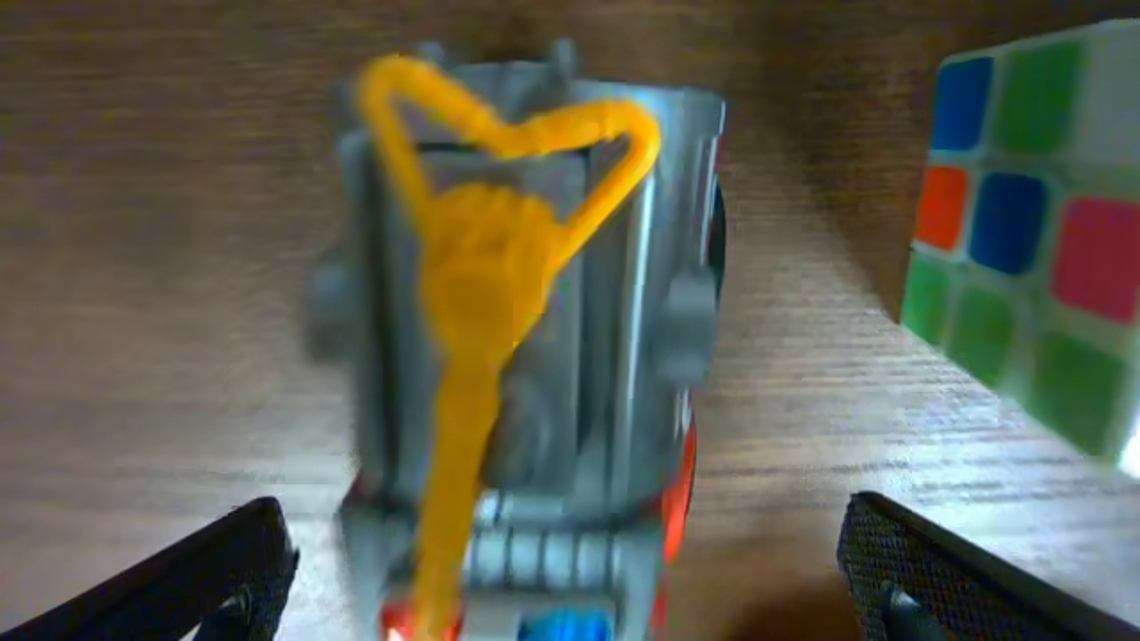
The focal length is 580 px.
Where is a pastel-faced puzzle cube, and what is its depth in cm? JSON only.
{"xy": [1023, 276], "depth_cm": 8.6}
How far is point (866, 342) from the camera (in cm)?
12.9
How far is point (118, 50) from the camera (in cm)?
11.9
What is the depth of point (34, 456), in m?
0.153
